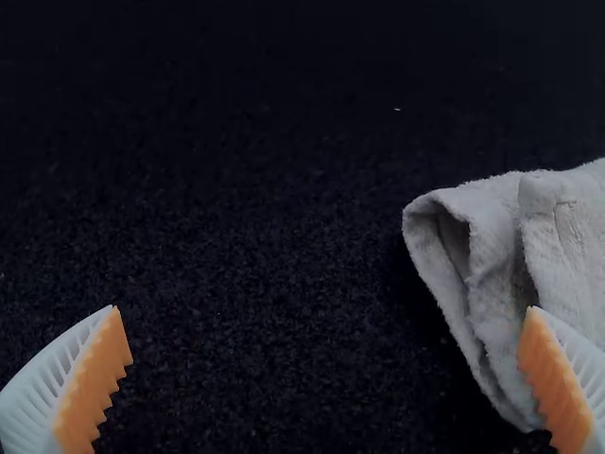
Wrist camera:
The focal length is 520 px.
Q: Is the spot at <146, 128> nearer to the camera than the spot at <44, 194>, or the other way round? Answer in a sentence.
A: Weighing the spot at <44, 194> against the spot at <146, 128> for camera distance, the nearer is the spot at <44, 194>.
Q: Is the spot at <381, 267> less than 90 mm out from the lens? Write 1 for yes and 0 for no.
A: 0
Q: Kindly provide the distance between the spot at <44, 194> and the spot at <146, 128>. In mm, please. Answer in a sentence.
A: The segment joining the spot at <44, 194> and the spot at <146, 128> has a length of 49 mm.
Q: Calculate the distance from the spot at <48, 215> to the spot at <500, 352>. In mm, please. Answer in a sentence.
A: Taking depth into account, the spot at <48, 215> and the spot at <500, 352> are 152 mm apart.
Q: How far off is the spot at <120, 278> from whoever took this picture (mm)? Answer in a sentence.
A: From where the picture was taken, the spot at <120, 278> is about 148 mm away.
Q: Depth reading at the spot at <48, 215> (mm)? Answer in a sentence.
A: Measured from the camera, the spot at <48, 215> is 154 mm away.
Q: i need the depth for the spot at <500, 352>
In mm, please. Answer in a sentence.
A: The photo places the spot at <500, 352> at a depth of 139 mm.
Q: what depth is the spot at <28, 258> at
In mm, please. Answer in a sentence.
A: The camera is separated from the spot at <28, 258> by 143 mm.
